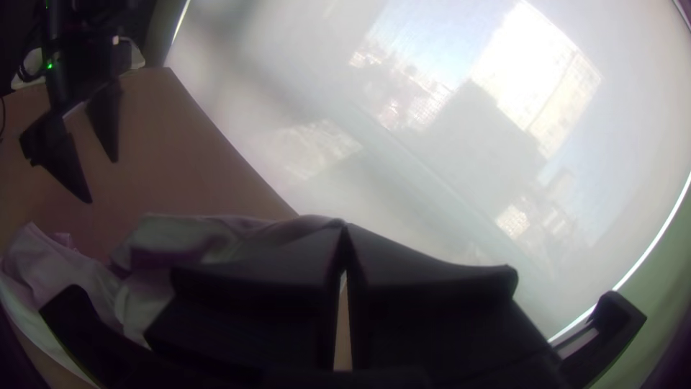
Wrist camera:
pixel <389, 31> distance from viewpoint (m) ... 0.459
line length pixel <332, 142> to pixel <136, 177> (m) ... 0.430
depth of pixel <251, 168> (m) ... 0.533
which nearer pixel <332, 142> vs pixel <462, 54> ... pixel <462, 54>
